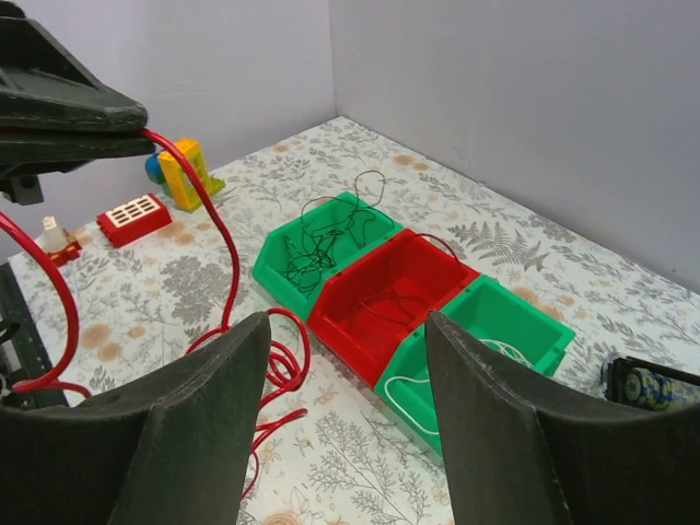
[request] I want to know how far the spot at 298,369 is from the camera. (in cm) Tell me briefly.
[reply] I'd estimate 50.7 cm.
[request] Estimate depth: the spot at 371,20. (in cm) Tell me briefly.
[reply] Maybe 78.5 cm.
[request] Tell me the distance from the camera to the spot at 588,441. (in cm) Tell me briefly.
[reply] The depth is 4.8 cm.
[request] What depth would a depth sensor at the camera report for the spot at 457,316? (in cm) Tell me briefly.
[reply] 49.2 cm, roughly.
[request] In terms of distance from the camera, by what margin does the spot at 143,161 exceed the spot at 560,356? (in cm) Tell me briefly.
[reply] Roughly 36.5 cm farther from the camera.
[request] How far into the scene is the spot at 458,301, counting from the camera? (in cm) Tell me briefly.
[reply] Roughly 48.0 cm.
